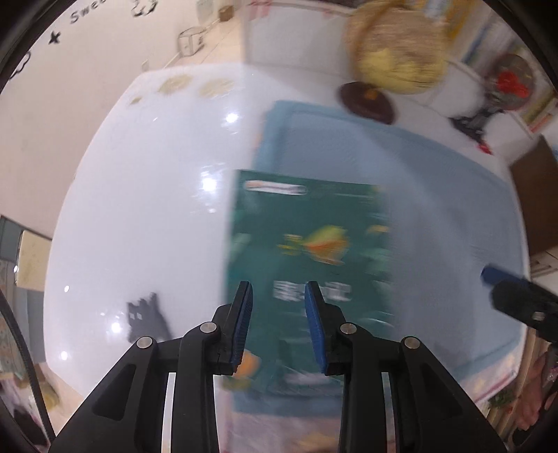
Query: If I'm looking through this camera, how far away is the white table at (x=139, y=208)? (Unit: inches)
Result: 11.0 inches
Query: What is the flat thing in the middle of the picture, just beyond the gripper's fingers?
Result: It is a dark green, book-like item with a blurry orange and yellow design.
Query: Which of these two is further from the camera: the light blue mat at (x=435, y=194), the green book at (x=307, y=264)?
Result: the light blue mat
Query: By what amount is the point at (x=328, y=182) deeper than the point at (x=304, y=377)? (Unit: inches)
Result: 2.2 inches
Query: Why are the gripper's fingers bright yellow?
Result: The gripper's fingers are black, not yellow.
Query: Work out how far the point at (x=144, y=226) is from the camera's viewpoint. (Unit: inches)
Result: 10.7 inches
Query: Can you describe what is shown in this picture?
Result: A black gripper is held over a shiny white table with a blue mat and a dark green, book-like item with a blurry pattern on it, and various blurry objects sit around the edges.
